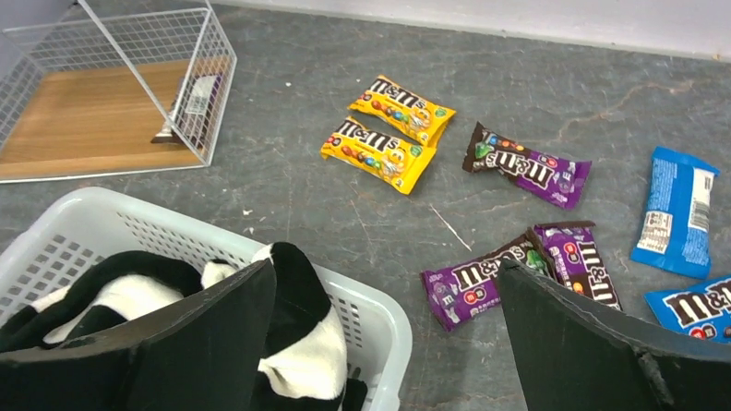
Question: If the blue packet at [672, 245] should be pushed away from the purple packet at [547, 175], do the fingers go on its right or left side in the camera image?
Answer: left

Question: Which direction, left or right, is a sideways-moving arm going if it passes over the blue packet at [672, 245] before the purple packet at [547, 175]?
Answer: left

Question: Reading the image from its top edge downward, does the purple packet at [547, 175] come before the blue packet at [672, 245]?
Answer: yes

